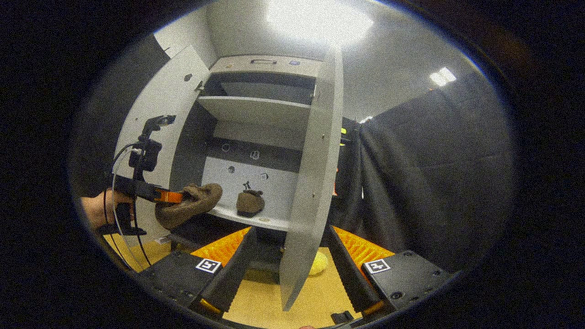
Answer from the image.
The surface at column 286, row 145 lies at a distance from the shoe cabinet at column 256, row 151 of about 6.2 in.
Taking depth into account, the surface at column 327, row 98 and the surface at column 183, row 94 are 19.9 in apart.
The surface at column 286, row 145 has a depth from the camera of 29.1 in.
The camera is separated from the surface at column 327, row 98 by 9.6 in.
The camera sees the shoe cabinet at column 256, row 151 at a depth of 28.6 in.
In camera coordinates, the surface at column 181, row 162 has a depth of 19.0 in.
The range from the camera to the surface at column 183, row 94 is 14.1 in.
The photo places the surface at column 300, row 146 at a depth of 29.3 in.
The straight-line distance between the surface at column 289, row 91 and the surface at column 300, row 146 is 12.7 in.
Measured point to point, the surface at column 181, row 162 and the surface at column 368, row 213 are 51.2 in apart.
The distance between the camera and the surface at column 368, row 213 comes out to 41.0 in.
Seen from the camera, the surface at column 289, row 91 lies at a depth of 24.1 in.
